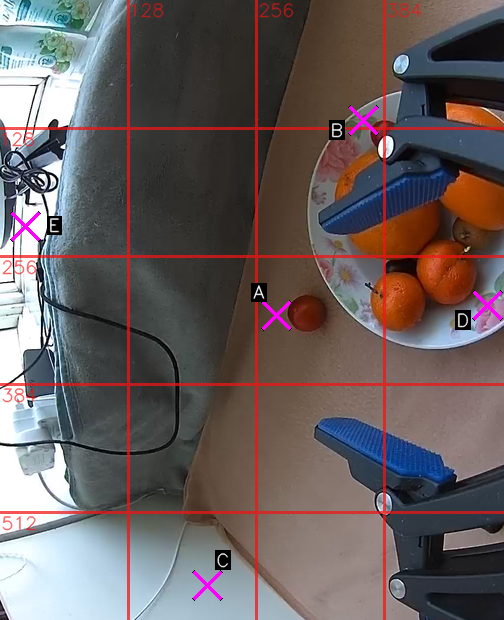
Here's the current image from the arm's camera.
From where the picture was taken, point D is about 6.1 in away.
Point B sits 7.6 in from the camera.
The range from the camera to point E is 28.5 in.
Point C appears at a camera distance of 12.7 in.
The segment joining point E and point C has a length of 38.2 in.
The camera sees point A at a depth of 12.1 in.
